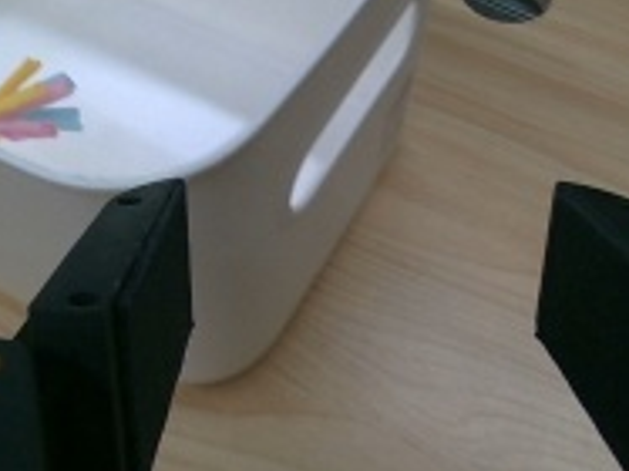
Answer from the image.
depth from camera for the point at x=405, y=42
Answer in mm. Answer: 246
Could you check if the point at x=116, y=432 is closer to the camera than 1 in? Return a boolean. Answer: False
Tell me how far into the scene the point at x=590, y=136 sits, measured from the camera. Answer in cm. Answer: 34.2
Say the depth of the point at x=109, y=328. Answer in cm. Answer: 7.2
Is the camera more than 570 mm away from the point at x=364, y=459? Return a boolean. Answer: False
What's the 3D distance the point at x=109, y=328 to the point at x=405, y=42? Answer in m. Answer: 0.196
